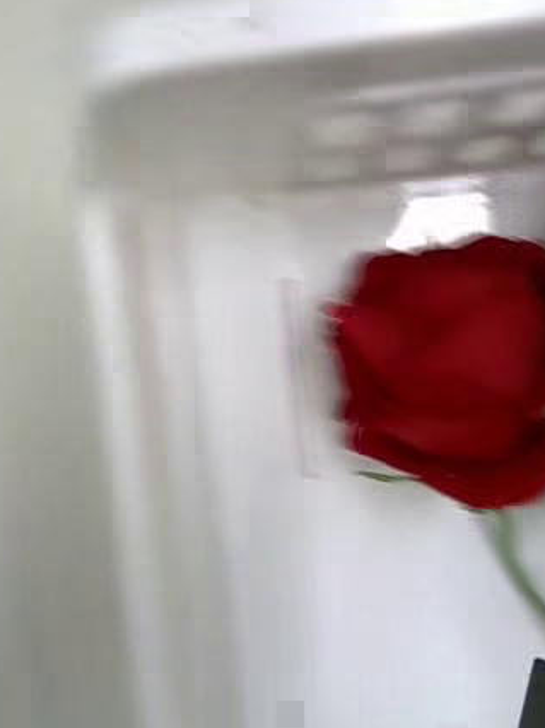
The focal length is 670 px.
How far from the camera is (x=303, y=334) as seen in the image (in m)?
0.254

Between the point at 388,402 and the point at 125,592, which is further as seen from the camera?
the point at 125,592

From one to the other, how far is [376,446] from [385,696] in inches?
4.30

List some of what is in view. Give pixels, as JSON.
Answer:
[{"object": "red flower", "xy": [455, 363]}]

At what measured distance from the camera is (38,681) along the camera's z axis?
0.276 metres

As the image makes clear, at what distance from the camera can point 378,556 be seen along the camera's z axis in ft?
0.868

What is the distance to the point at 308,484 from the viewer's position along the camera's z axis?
263 mm

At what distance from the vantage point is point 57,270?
26.0 cm

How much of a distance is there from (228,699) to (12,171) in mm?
229

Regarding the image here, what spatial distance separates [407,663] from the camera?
0.879 ft

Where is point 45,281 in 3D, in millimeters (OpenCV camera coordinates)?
(-91, -33, 261)

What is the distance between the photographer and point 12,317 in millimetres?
262

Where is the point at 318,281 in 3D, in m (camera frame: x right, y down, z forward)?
(0.017, -0.031, 0.251)

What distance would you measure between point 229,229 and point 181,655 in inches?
6.71

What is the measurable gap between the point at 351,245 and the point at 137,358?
0.089 m

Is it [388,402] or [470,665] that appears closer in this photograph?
[388,402]

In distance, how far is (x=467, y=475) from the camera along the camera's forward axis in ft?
0.722

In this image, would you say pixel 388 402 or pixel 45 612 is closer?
pixel 388 402
